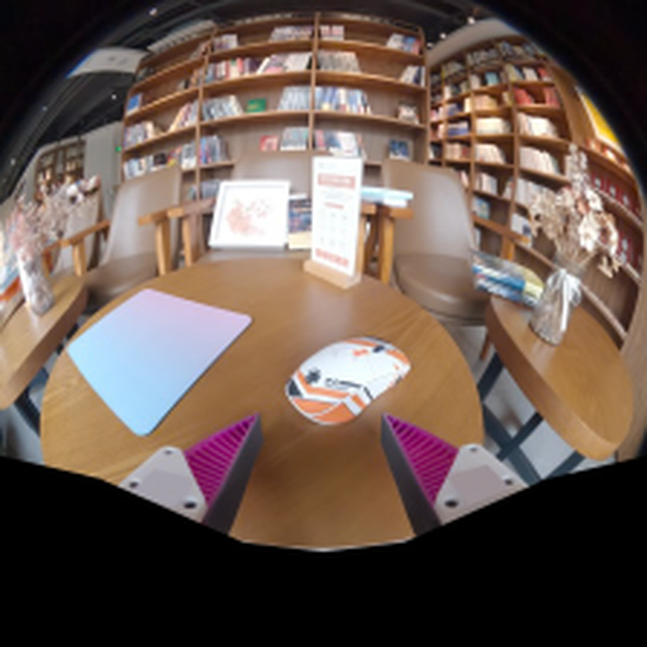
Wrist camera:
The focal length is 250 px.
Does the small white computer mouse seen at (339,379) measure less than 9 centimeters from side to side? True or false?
True.
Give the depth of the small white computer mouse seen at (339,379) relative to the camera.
Approximately 204 millimeters.
